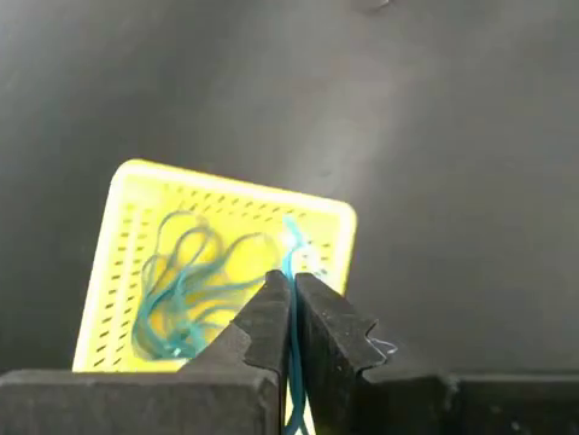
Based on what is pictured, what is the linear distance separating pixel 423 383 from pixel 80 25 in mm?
271

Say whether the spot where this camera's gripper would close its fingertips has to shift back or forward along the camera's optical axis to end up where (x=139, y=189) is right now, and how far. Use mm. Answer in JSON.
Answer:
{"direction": "forward", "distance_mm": 83}

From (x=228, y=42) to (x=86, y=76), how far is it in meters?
0.09

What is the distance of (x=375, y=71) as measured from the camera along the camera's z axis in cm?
26.0

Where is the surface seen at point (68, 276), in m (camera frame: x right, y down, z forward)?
(-0.134, 0.035, 0.225)

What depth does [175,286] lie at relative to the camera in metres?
0.23

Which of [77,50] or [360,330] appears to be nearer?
[360,330]

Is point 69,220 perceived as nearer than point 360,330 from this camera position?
No

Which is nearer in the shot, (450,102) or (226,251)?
(226,251)

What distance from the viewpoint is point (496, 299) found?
0.898 feet

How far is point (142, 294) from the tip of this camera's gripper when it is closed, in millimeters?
145

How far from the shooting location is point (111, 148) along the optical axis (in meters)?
0.23

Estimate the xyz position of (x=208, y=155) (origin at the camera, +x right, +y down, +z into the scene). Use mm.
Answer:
(-51, -39, 240)

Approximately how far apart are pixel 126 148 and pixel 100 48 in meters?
0.06

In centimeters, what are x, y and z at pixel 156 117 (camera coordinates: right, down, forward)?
(-8.2, -6.1, 23.5)

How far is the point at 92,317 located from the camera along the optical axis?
175 millimetres

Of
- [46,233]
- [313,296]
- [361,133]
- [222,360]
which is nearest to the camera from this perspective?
[222,360]

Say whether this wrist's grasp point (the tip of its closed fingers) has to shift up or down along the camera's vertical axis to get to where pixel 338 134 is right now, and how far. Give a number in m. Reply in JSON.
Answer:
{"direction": "up", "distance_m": 0.073}

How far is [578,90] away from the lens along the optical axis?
0.939 feet

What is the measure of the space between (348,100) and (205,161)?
9.9cm

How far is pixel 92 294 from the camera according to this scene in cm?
17.4

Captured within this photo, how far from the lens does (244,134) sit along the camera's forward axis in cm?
24.4

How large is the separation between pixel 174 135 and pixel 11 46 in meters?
0.11

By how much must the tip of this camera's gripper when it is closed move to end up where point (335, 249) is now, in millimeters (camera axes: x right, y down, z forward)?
(22, -4, 90)

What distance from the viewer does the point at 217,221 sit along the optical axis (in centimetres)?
23.3

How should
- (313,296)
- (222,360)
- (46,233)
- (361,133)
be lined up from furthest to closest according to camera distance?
(361,133), (46,233), (313,296), (222,360)

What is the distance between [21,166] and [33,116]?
31mm
